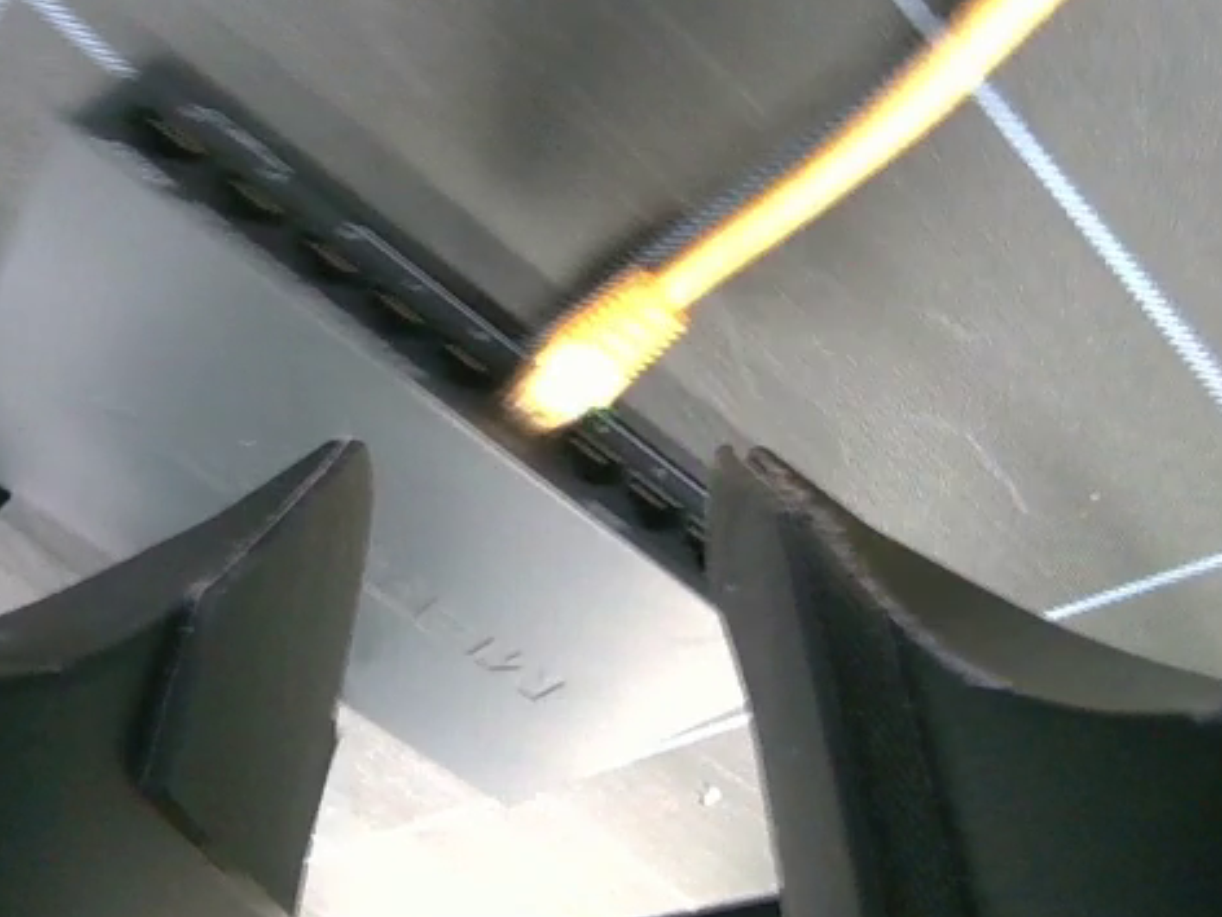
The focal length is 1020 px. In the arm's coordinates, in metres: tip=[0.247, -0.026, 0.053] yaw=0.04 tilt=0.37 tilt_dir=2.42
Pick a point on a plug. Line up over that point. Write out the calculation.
Plug: pixel (596, 358)
Spot straight below the gripper: (584, 367)
Error right in the picture ≈ 0.002 m
Error up in the picture ≈ 0.002 m
Picture right, in the arm's axes = (cos(yaw), sin(yaw)) = (cos(0.04), sin(0.04)) = (0.999, 0.040)
Picture up, in the arm's axes = (-sin(yaw), cos(yaw)) = (-0.040, 0.999)
Move = error right × picture right + error up × picture up = 0.002 × (0.999, 0.040) + 0.002 × (-0.040, 0.999) = (0.002, 0.002) m
New position = tip + move = (0.247, -0.026) + (0.002, 0.002) = (0.249, -0.024) m
Distance to move = √(0.002² + 0.002²) = 0.003 m
Lined up to begin with (within 0.02 m)? 0.003 < 0.02, so yes
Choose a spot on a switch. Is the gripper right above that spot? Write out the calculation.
Switch: pixel (249, 397)
Spot straight below the gripper: (584, 367)
Error right in the picture ≈ -0.059 m
Error up in the picture ≈ -0.012 m
Picture right, in the arm's axes = (cos(yaw), sin(yaw)) = (cos(0.04), sin(0.04)) = (0.999, 0.040)
Picture up, in the arm's axes = (-sin(yaw), cos(yaw)) = (-0.040, 0.999)
Move = error right × picture right + error up × picture up = -0.059 × (0.999, 0.040) + (-0.012) × (-0.040, 0.999) = (-0.058, -0.014) m
New position = tip + move = (0.247, -0.026) + (-0.058, -0.014) = (0.189, -0.040) m
Distance to move = √((-0.058)² + (-0.014)²) = 0.060 m
Lined up (within 0.02 m)? 0.060 ≥ 0.02, so no
